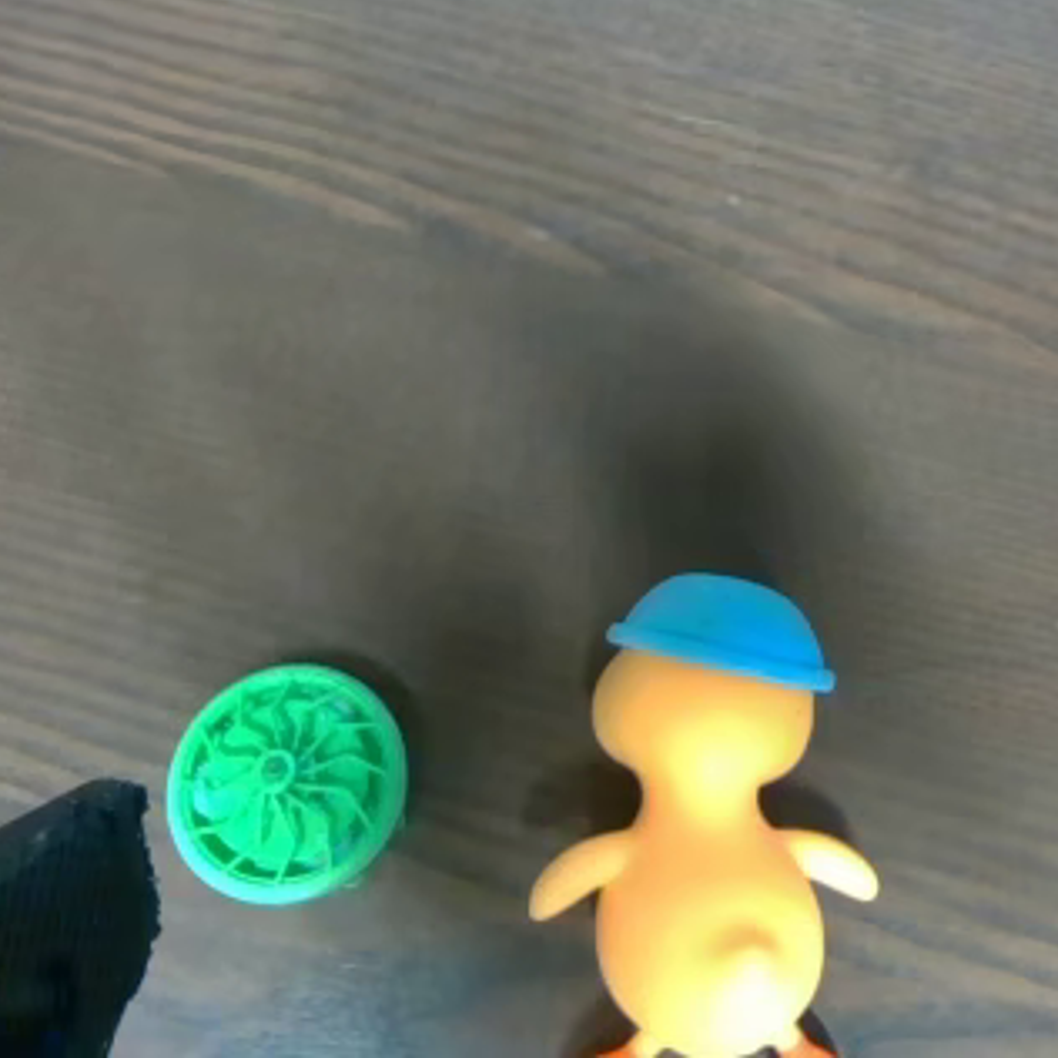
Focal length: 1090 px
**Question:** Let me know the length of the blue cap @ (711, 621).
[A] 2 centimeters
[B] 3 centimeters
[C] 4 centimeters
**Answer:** [C] 4 centimeters

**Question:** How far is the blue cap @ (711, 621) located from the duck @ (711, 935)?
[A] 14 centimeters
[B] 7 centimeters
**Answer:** [B] 7 centimeters

